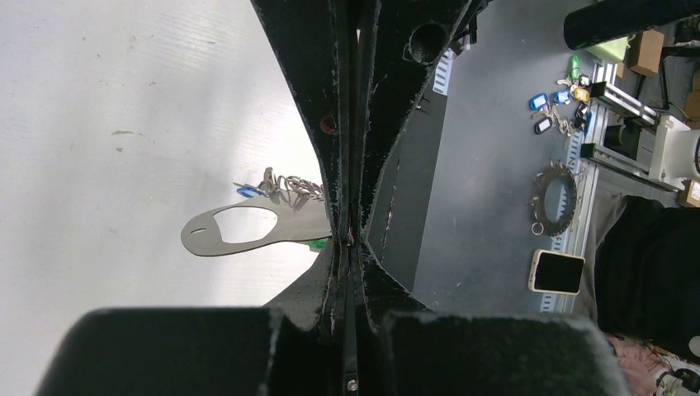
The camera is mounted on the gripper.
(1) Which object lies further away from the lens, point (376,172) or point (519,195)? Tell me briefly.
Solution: Point (519,195) is further.
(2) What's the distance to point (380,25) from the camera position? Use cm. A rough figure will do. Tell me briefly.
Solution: That's 8 centimetres.
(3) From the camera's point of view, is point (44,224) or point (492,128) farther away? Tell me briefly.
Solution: Point (492,128) is the more distant one.
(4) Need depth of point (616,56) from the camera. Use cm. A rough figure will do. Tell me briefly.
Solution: Somewhere near 71 centimetres.
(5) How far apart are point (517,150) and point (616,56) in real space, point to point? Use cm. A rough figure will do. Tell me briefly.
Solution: Close to 32 centimetres.
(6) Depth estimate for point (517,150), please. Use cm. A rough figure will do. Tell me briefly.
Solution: Estimated at 63 centimetres.
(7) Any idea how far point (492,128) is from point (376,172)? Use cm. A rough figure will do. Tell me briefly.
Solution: Somewhere around 54 centimetres.
